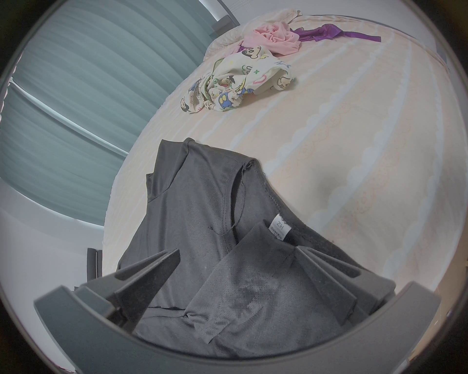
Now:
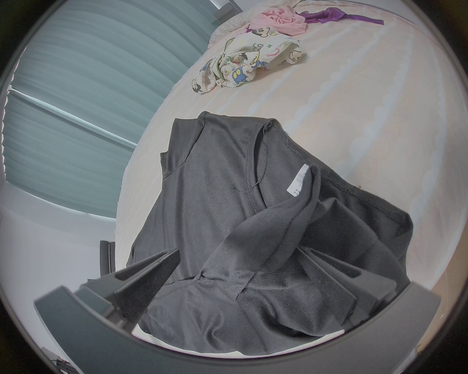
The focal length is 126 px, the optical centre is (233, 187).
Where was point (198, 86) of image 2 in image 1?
[186, 106]
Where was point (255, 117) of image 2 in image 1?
[236, 152]
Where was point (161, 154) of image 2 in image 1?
[147, 175]
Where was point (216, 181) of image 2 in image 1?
[196, 216]
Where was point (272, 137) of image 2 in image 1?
[251, 178]
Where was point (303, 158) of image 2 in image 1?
[278, 206]
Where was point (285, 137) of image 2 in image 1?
[263, 180]
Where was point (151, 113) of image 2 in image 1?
[144, 122]
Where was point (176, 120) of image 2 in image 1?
[163, 141]
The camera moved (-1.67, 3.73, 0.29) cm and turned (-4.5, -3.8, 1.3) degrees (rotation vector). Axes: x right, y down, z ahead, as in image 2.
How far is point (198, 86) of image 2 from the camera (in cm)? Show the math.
In image 1: (186, 106)
Lens distortion: too large to triangulate
Depth ≈ 28.6 cm
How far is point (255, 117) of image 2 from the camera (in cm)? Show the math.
In image 1: (236, 152)
Lens distortion: too large to triangulate
Depth ≈ 16.8 cm
